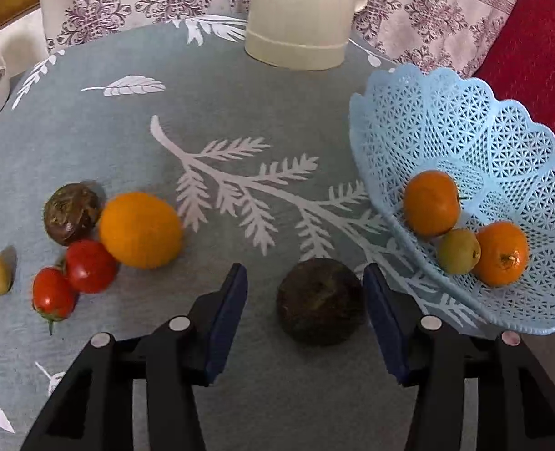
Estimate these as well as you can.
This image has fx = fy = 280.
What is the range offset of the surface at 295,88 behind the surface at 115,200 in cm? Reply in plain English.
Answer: The surface at 295,88 is more remote from the camera than the surface at 115,200 by 11.7 cm.
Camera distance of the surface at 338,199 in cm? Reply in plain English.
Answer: The distance between the lens and the surface at 338,199 is 17.0 cm.
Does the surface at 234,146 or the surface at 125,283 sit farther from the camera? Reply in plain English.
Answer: From the camera's viewpoint, the farther of the surface at 234,146 and the surface at 125,283 is the surface at 234,146.
